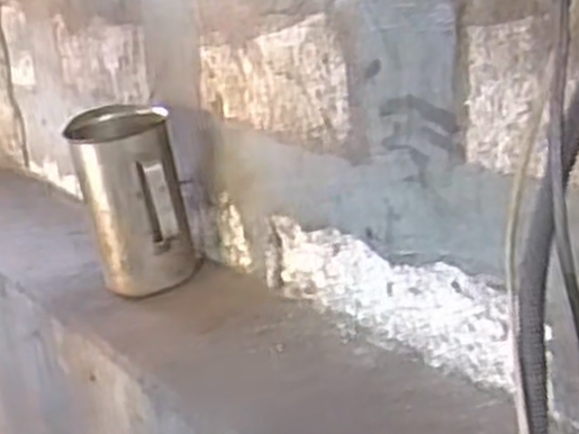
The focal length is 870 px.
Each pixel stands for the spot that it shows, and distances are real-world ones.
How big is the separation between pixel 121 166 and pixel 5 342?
46.5cm

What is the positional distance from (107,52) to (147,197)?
1.094 feet

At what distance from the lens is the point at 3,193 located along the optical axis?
1591mm

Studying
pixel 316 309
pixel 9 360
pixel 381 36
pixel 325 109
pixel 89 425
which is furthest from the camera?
pixel 9 360

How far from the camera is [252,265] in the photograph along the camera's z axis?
1.047 m

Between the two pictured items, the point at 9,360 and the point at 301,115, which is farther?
the point at 9,360

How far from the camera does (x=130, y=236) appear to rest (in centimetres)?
104.4

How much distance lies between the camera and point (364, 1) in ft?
2.485

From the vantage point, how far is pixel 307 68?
2.798 feet

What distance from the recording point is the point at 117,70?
121.9cm

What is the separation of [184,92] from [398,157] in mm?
386

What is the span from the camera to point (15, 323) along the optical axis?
1258mm

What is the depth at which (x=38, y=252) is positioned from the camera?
130.7 cm

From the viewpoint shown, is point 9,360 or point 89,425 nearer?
point 89,425

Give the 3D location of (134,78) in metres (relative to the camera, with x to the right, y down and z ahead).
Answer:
(-0.210, -0.188, 1.178)

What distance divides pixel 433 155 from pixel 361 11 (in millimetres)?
145

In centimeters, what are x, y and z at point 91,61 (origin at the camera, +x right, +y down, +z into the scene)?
(-29.3, -23.1, 129.2)

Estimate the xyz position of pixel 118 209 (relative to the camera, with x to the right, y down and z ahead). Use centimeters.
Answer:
(-20.2, -0.9, 103.0)

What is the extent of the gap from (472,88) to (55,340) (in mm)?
672

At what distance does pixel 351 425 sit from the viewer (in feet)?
2.392

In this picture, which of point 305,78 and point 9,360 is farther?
point 9,360

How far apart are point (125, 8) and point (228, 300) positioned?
1.383 ft

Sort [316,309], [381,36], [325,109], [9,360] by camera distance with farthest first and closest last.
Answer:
[9,360]
[316,309]
[325,109]
[381,36]
